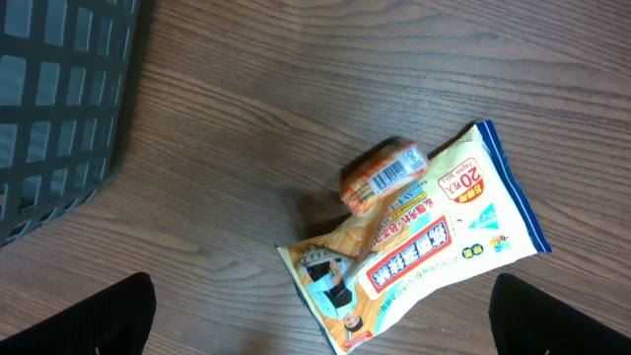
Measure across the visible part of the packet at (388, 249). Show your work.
Actual size: about 21.9 cm
Edges: (299, 295), (517, 185)
Size in the image = sqrt((517 - 299)^2 + (295 - 185)^2) = 244 px
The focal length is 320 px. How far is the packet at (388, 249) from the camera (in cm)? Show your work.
Depth = focal length * actual size / size in the image = 320 * 21.9 / 244 = 28.7 cm
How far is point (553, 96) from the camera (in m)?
0.283
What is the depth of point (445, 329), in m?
0.332
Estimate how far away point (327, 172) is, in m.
0.309
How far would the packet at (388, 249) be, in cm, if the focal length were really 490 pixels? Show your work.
Depth = focal length * actual size / size in the image = 490 * 21.9 / 244 = 44.0 cm
